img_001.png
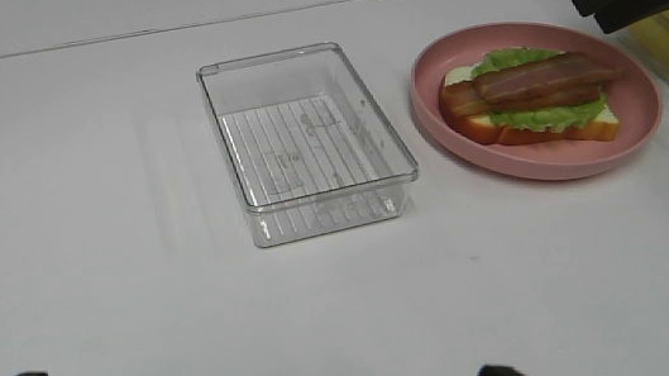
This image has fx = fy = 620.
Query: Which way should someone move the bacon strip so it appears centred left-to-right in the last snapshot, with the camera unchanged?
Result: left
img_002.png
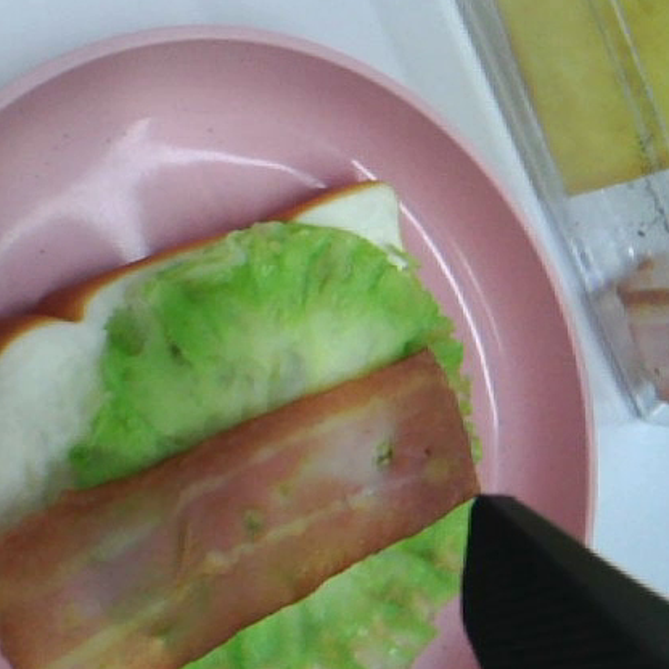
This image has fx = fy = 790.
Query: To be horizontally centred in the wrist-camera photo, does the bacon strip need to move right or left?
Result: right
